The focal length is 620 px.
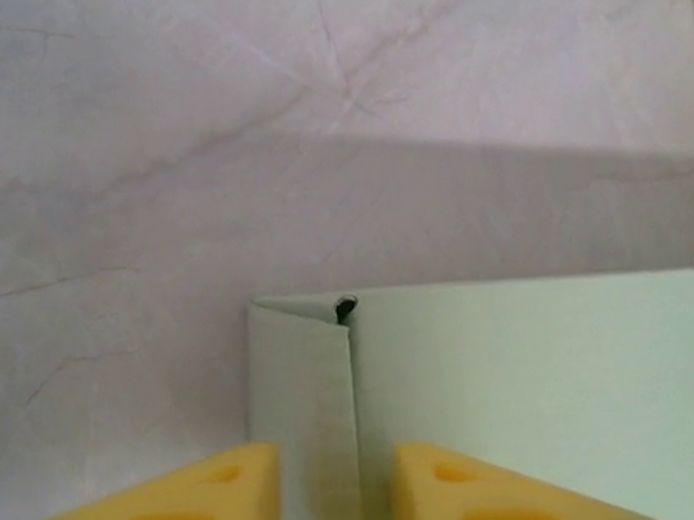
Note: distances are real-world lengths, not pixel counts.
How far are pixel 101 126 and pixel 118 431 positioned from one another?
57mm

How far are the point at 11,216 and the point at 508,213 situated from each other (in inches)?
4.34

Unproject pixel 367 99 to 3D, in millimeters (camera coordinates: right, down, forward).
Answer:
(5, -36, 137)

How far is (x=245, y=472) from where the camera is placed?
0.260 ft

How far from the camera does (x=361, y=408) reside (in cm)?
9.1

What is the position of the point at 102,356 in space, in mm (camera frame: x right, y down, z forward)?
(-45, 18, 113)

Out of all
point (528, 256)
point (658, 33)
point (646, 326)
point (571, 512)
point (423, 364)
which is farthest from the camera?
point (658, 33)

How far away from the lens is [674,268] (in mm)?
180

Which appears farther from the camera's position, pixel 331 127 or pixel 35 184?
pixel 331 127

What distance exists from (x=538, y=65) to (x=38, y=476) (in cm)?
14.6

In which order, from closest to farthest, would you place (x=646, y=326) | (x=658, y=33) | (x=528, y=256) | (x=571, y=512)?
(x=571, y=512), (x=646, y=326), (x=528, y=256), (x=658, y=33)

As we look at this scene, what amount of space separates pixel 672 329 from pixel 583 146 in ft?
0.21

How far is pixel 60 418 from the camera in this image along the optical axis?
11.0 cm

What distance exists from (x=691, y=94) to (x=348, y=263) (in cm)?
12.4

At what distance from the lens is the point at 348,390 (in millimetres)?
86

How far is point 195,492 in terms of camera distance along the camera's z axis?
0.242ft

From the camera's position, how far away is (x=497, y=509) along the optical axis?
7.1cm

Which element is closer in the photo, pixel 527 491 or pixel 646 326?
pixel 527 491

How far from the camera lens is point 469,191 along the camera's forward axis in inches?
5.85

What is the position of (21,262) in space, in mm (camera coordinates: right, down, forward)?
(-58, 0, 107)

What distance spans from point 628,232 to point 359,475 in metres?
0.12

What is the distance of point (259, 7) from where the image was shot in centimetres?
12.6

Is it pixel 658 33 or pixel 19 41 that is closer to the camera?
pixel 19 41
